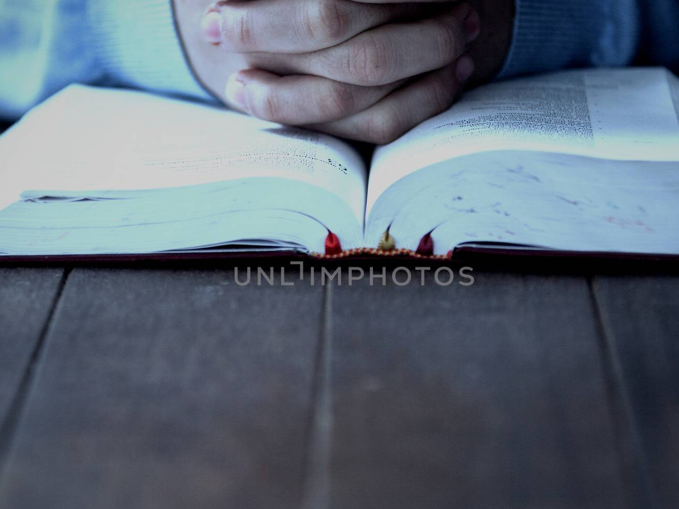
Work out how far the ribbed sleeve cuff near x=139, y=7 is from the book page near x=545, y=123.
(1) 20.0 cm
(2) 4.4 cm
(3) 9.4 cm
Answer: 1
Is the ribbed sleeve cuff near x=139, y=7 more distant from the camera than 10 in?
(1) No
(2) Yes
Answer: 2
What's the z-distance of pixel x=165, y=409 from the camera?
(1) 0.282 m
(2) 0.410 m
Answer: 2
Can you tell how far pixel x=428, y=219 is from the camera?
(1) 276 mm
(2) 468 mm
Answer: 2
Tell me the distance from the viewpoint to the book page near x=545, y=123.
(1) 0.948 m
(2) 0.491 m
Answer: 2
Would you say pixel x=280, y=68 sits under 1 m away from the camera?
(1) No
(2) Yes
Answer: 2
